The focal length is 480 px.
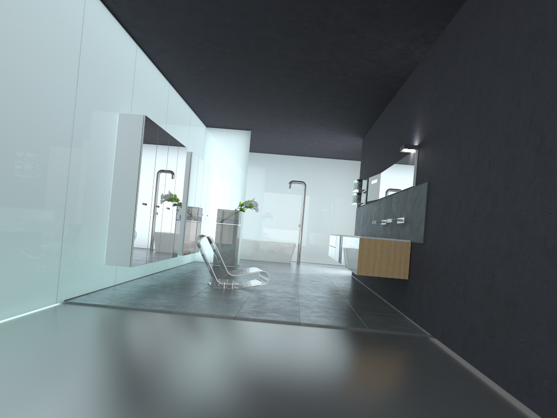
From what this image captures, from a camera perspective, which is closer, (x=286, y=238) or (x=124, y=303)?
(x=124, y=303)

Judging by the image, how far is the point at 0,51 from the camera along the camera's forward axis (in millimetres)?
4214

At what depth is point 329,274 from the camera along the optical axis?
13117 mm

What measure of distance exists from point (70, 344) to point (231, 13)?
14.5ft

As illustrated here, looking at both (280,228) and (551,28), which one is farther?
(280,228)

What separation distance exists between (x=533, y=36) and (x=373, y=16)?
2.63 m

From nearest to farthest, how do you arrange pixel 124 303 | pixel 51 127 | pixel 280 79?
pixel 51 127
pixel 124 303
pixel 280 79

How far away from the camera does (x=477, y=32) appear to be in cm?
492

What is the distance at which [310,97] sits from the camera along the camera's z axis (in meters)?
9.73

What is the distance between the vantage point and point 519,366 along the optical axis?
11.3 feet

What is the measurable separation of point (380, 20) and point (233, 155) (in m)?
7.90

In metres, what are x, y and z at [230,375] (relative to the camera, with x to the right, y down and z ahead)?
(-0.35, 1.14, 3.52)

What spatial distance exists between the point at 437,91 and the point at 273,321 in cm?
359

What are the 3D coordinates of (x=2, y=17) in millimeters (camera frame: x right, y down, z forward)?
(-2408, -1759, 4206)

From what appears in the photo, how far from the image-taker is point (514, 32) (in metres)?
4.01

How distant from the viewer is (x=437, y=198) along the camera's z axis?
5.84 m

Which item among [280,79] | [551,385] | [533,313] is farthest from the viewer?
[280,79]

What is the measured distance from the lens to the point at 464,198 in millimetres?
4891

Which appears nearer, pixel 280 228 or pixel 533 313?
pixel 533 313

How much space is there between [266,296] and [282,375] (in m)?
4.07

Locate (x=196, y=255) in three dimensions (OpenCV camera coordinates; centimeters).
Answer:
(-228, 100, 1344)

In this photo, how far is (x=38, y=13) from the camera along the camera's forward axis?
4.76m

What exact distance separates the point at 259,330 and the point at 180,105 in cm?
675
